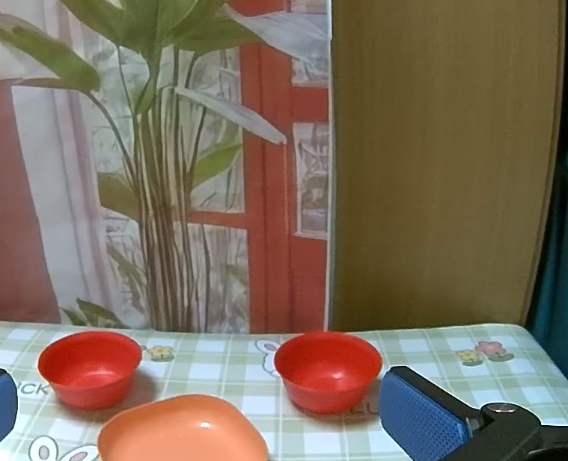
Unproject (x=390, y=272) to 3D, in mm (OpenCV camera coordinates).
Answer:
(150, 58, 779)

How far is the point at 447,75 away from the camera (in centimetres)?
66.7

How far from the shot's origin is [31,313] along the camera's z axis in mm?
776

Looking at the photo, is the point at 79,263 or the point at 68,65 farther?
the point at 79,263

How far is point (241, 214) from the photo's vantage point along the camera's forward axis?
0.714m

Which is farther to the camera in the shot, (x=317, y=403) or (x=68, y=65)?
(x=68, y=65)

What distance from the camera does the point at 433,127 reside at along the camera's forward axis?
0.695 metres

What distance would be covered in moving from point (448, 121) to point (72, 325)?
1.989 ft

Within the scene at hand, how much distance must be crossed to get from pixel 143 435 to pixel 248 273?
0.284 metres

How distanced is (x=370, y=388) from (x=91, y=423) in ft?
1.013

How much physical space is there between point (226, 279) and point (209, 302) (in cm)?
4.5

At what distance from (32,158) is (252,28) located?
1.065ft

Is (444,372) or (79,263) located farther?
(79,263)

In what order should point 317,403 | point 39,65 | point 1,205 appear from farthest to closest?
point 1,205 → point 39,65 → point 317,403

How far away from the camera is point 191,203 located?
707 mm

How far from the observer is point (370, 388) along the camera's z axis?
0.609 meters

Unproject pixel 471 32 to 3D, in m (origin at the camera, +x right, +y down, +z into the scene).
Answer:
(0.241, -0.245, 0.645)

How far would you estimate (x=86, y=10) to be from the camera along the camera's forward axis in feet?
1.957

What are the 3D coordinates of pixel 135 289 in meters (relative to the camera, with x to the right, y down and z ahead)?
(-0.207, 0.083, 0.761)

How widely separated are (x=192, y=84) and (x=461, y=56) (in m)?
0.336

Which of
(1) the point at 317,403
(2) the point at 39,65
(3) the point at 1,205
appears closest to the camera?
(1) the point at 317,403

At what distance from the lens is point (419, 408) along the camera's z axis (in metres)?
0.110

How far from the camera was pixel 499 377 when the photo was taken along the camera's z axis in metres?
0.626
